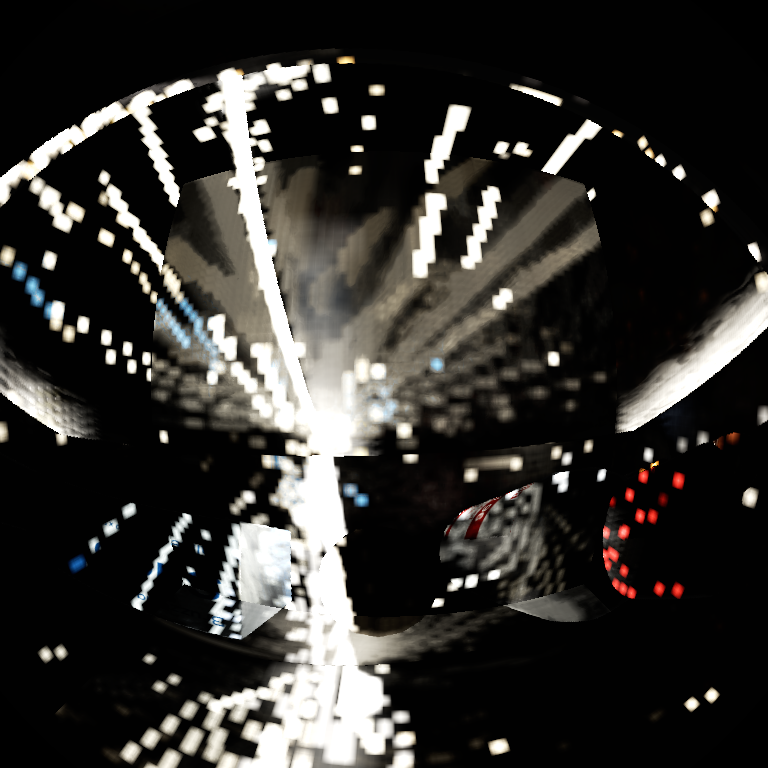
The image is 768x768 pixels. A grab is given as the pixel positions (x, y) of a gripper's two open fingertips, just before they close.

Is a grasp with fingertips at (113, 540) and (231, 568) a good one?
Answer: No

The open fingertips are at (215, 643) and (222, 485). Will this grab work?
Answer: Yes

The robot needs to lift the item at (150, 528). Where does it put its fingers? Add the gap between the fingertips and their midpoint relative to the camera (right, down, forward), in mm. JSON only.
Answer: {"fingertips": [[164, 481], [171, 628]], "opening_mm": 76, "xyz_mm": [-105, 82, 97]}

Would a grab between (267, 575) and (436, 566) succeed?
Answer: No

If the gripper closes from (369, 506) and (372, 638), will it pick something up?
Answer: Yes

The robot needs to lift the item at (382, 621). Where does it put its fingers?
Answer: [[352, 657], [394, 483]]

